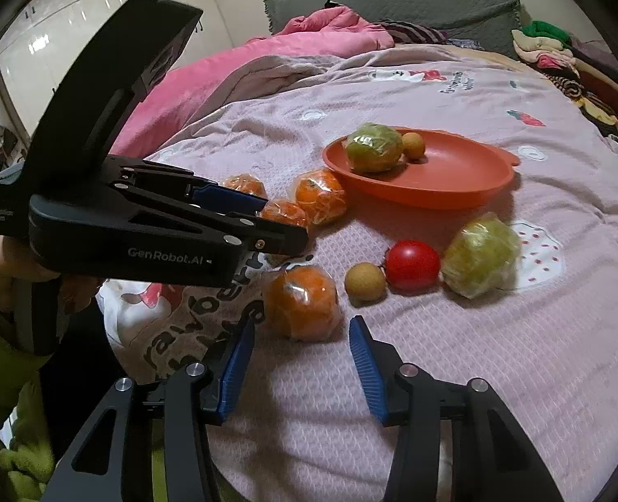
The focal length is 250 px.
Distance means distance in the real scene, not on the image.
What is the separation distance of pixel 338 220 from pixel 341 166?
56 millimetres

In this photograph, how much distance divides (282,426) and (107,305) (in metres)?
0.188

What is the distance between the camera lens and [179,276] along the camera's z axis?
0.077m

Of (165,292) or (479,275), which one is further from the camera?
(165,292)

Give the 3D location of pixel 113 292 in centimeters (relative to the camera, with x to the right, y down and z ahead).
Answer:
(-18.2, 3.7, 17.9)

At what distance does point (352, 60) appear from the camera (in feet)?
1.532

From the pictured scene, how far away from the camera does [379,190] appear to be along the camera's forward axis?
14.5cm

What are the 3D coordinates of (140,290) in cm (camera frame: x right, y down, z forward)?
(-15.1, 3.4, 18.6)

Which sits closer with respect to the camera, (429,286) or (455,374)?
(455,374)

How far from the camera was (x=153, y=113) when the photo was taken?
36.5cm

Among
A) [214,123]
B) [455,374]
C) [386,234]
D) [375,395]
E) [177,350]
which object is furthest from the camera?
[214,123]

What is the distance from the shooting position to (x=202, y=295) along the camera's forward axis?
165 millimetres

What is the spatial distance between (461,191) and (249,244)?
11.5 centimetres

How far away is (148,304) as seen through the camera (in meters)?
0.175

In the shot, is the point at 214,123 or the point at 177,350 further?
the point at 214,123

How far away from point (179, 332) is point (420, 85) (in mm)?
488

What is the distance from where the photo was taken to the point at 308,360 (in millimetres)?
118

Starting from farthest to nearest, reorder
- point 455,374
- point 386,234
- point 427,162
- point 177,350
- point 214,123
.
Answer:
point 214,123, point 427,162, point 386,234, point 177,350, point 455,374

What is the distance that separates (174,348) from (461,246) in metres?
0.176

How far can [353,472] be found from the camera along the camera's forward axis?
0.260 ft

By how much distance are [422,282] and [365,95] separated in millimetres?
306

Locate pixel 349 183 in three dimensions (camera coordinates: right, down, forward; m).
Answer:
(0.028, -0.046, 0.166)

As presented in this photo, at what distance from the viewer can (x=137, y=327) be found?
14.9 cm
